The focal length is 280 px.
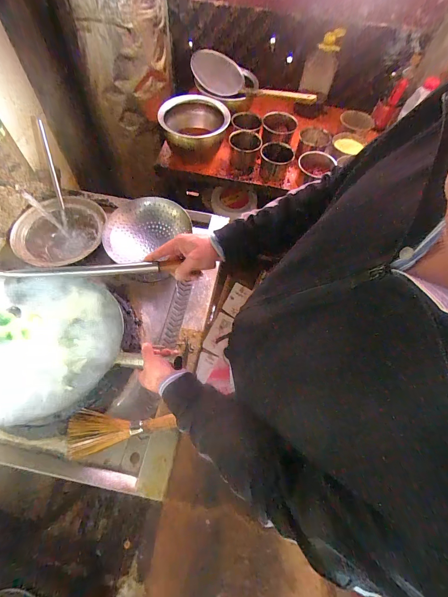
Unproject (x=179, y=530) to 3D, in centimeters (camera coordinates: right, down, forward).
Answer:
(-19.0, 98.4, 119.8)

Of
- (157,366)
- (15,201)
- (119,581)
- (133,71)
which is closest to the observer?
(157,366)

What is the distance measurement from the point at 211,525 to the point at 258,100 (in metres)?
1.86

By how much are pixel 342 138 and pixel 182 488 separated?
172.0 centimetres

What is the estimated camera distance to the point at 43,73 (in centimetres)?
101.6

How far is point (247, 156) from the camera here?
1.24 meters

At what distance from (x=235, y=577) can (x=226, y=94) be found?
2.04m

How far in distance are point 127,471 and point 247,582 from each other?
36.71 inches

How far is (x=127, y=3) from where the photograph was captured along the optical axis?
0.86 metres

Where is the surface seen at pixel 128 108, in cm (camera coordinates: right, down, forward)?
(-39.7, -79.1, 113.6)

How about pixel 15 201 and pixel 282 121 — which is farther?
pixel 282 121

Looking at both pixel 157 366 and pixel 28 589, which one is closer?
pixel 157 366

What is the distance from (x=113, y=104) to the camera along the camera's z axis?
1.09m

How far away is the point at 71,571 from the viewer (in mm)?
1110

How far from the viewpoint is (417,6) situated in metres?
1.18

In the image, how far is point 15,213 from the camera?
0.92m

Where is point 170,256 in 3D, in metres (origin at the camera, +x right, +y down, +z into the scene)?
(-0.107, -0.085, 0.553)

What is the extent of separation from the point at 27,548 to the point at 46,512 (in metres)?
0.12

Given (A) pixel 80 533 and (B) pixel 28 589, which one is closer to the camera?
(B) pixel 28 589

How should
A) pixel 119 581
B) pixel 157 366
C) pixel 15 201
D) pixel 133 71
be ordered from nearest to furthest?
1. pixel 157 366
2. pixel 15 201
3. pixel 133 71
4. pixel 119 581

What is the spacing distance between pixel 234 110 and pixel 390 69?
79.3 cm

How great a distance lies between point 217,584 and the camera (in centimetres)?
114.1

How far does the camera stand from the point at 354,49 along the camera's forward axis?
1.26 meters
